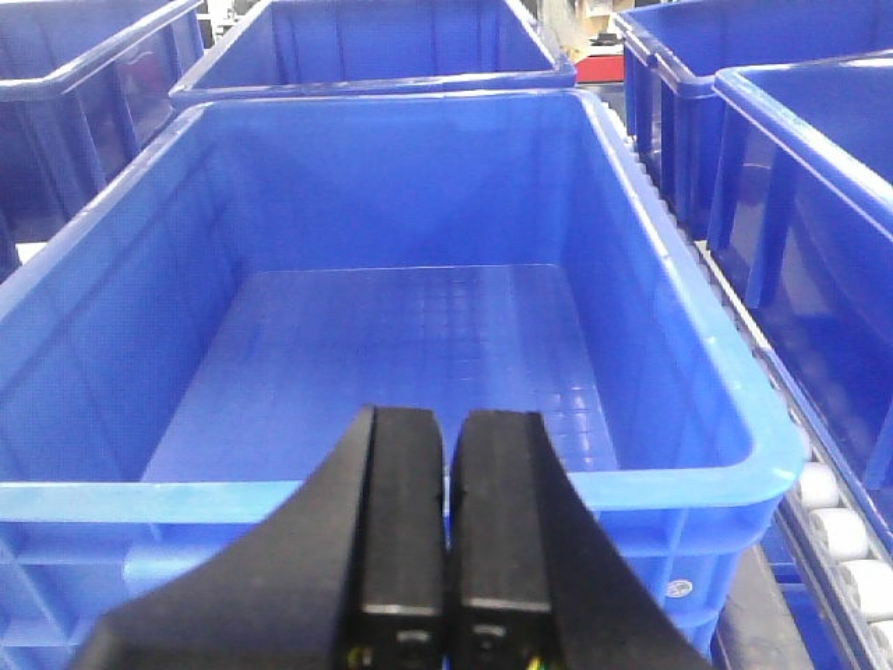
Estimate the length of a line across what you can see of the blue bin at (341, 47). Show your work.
True size ~ 34.8 cm
Edges: (206, 55), (550, 36)
Size in the image = sqrt((550 - 206)**2 + (55 - 36)**2) = 345 px
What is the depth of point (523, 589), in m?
0.079
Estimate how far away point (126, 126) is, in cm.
75.9
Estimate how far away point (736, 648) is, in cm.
31.3
